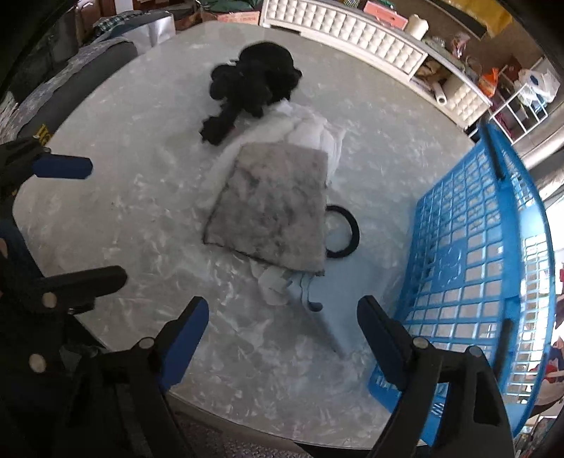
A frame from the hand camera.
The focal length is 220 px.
Input: Compare point (277, 107) with point (145, 204): which one is closer to the camera?
Output: point (145, 204)
Input: Which of point (243, 160) and point (333, 115) is the camera farther from?
Output: point (333, 115)
Input: Give me the depth of point (278, 243). (in m) A rough figure will do.
Output: 0.14
Input: Roughly how far is point (333, 115) from point (243, 160) in the actual scene (m)? A rough figure will do.
Output: 0.15
